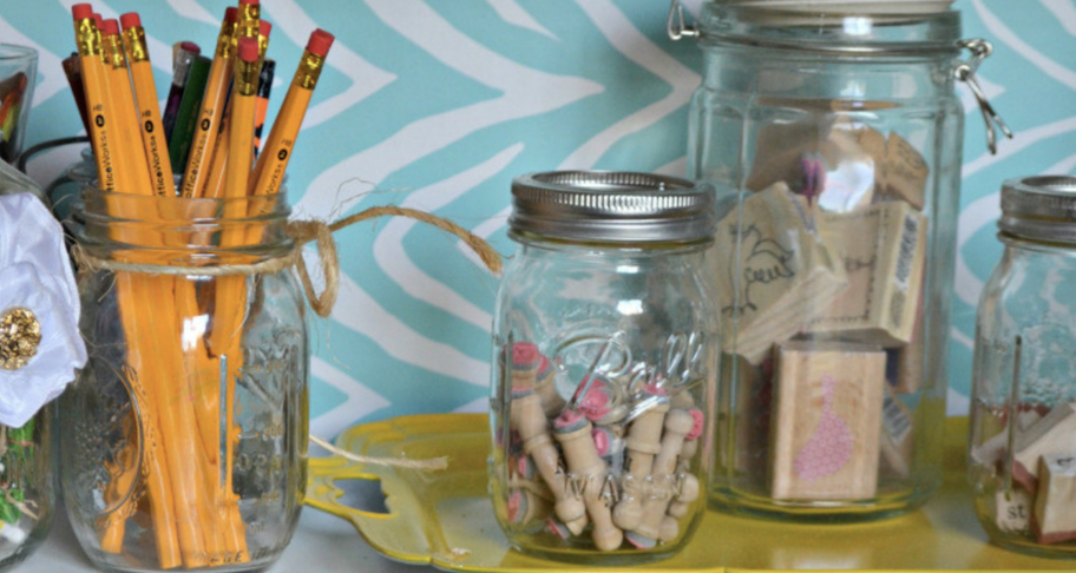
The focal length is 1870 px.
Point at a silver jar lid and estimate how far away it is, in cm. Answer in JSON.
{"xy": [612, 206], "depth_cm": 61.2}
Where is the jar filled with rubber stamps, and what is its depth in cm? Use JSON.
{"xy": [603, 367], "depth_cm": 63.8}
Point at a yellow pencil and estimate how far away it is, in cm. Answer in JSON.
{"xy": [210, 110], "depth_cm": 61.5}
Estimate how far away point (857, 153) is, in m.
0.68
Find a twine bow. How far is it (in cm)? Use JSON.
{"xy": [333, 261], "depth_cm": 63.6}
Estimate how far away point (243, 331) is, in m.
0.62
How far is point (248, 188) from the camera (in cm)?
62.3
